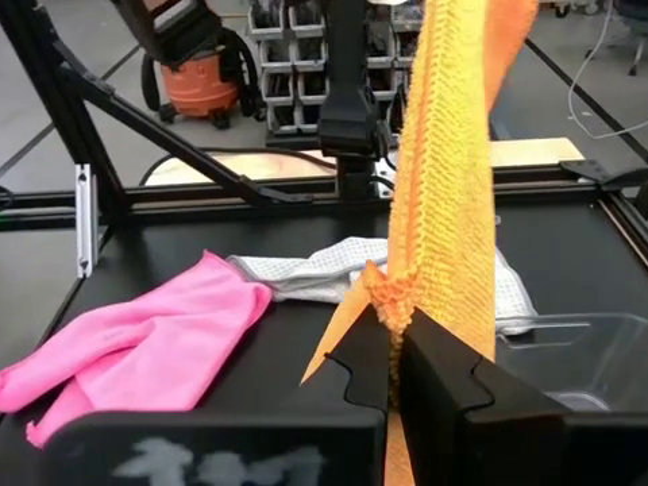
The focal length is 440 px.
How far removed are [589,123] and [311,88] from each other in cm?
165.1

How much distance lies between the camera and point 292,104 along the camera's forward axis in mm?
2273

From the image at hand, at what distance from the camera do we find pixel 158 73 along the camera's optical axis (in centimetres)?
294.1

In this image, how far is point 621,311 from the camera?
1.569 ft

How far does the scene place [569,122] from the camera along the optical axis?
251.7cm

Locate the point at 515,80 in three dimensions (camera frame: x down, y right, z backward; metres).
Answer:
(-1.143, 1.342, -2.997)

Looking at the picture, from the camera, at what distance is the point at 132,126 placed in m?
0.569

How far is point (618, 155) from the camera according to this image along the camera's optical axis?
2.215 metres

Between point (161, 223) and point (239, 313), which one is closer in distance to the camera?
point (239, 313)

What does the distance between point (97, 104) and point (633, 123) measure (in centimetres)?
287.0

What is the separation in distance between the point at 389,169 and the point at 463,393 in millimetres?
646

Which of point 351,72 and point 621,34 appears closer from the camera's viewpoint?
point 351,72

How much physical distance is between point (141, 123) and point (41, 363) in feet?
0.990

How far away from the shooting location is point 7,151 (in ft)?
8.655

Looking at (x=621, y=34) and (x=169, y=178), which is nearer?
(x=169, y=178)

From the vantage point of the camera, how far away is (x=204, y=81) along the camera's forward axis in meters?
2.622

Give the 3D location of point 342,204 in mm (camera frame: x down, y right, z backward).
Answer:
(-57, 28, -649)

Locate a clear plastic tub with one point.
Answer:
[587,354]
